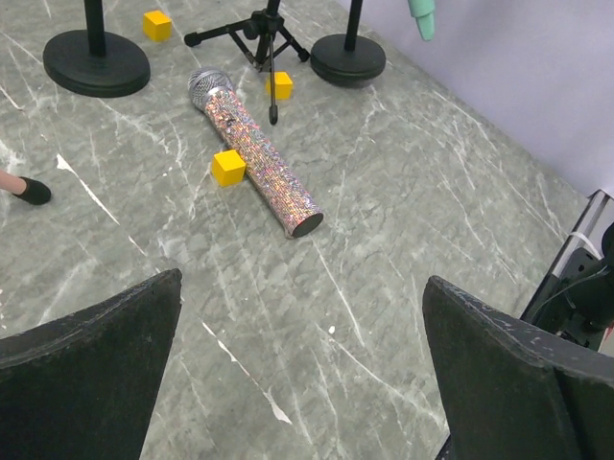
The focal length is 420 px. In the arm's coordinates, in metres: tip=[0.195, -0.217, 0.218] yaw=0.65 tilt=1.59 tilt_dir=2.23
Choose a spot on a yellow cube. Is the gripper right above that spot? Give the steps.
Yellow cube: pixel (227, 162)
Where the gripper would land: (219, 430)
Error right in the picture ≈ -0.037 m
Error up in the picture ≈ 0.244 m
Picture right, in the arm's axes = (cos(yaw), sin(yaw)) = (cos(0.65), sin(0.65)) = (0.796, 0.605)
Picture up, in the arm's axes = (-sin(yaw), cos(yaw)) = (-0.605, 0.796)
Move = error right · picture right + error up · picture up = -0.037 · (0.796, 0.605) + 0.244 · (-0.605, 0.796) = (-0.177, 0.172) m
Target = tip + move = (0.195, -0.217) + (-0.177, 0.172) = (0.018, -0.045) m
Distance to move = √((-0.177)² + 0.172²) = 0.247 m
Lined up (within 0.02 m)? 0.247 ≥ 0.02, so no
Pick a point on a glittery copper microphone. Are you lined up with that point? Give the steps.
Glittery copper microphone: pixel (213, 96)
Where the gripper would land: (219, 430)
Error right in the picture ≈ -0.068 m
Error up in the picture ≈ 0.325 m
Picture right, in the arm's axes = (cos(yaw), sin(yaw)) = (cos(0.65), sin(0.65)) = (0.796, 0.605)
Picture up, in the arm's axes = (-sin(yaw), cos(yaw)) = (-0.605, 0.796)
Move = error right · picture right + error up · picture up = -0.068 · (0.796, 0.605) + 0.325 · (-0.605, 0.796) = (-0.251, 0.218) m
Target = tip + move = (0.195, -0.217) + (-0.251, 0.218) = (-0.056, 0.001) m
Distance to move = √((-0.251)² + 0.218²) = 0.332 m
Lined up (within 0.02 m)? 0.332 ≥ 0.02, so no
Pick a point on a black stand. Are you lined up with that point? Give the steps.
Black stand: pixel (94, 62)
Where the gripper would land: (219, 430)
Error right in the picture ≈ -0.204 m
Error up in the picture ≈ 0.355 m
Picture right, in the arm's axes = (cos(yaw), sin(yaw)) = (cos(0.65), sin(0.65)) = (0.796, 0.605)
Picture up, in the arm's axes = (-sin(yaw), cos(yaw)) = (-0.605, 0.796)
Move = error right · picture right + error up · picture up = -0.204 · (0.796, 0.605) + 0.355 · (-0.605, 0.796) = (-0.377, 0.159) m
Target = tip + move = (0.195, -0.217) + (-0.377, 0.159) = (-0.182, -0.058) m
Distance to move = √((-0.377)² + 0.159²) = 0.409 m
Lined up (within 0.02 m)? 0.409 ≥ 0.02, so no
